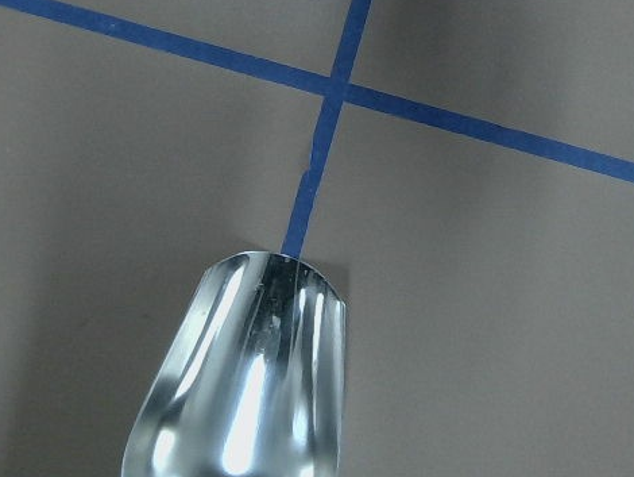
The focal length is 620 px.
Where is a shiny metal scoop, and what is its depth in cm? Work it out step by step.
Location: (235, 433)
Opposite edges: (152, 385), (343, 390)
Apparent size = √((343 − 152)² + (390 − 385)²) = 191 px
Real size ≈ 9.1 cm
Distance = focal length × real size / apparent size = 620 × 9.1 / 191 = 29.5 cm
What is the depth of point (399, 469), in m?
0.321
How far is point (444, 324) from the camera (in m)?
0.320
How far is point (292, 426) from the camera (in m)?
0.292
